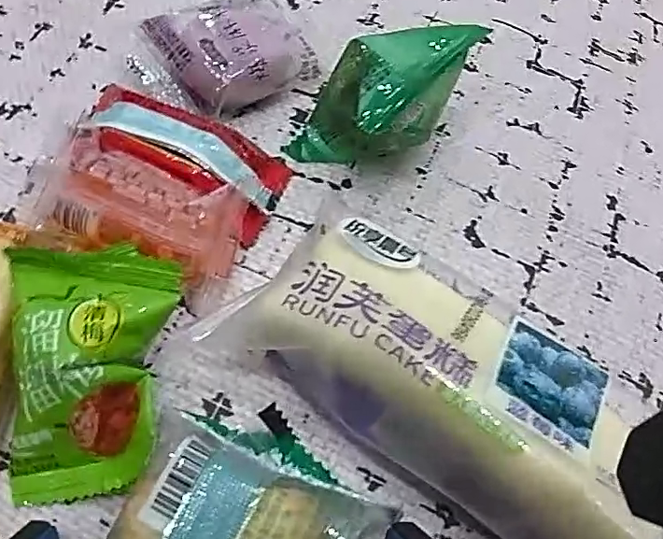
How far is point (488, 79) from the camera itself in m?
0.248

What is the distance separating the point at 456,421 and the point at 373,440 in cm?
2.2

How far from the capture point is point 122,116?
197mm

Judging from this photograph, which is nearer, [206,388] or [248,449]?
[248,449]

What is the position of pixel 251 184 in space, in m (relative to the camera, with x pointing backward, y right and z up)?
(-0.200, -0.023, 0.025)

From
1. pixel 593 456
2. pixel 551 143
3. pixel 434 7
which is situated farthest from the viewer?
pixel 434 7

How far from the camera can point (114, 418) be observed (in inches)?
5.84

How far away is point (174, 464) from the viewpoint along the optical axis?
141 millimetres

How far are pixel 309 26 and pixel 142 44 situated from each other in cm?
6.1

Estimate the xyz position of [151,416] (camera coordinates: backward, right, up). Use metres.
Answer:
(-0.153, -0.041, -0.033)

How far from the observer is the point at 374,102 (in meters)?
0.189

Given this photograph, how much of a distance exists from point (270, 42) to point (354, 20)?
0.166ft

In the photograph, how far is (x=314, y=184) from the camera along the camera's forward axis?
0.212 metres

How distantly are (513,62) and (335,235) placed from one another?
5.14 inches

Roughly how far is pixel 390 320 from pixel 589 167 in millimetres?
119

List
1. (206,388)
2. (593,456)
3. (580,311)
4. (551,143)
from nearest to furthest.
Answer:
(593,456), (206,388), (580,311), (551,143)

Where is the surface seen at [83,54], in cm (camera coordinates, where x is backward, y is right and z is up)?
(-22.5, -8.4, 7.8)

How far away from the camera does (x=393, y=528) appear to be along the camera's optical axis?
0.443 ft

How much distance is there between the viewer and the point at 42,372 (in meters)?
0.141

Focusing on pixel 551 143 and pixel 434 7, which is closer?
pixel 551 143

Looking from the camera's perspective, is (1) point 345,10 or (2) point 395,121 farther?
(1) point 345,10

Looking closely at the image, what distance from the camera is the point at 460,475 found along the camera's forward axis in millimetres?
148

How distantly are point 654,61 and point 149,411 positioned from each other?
0.257 m
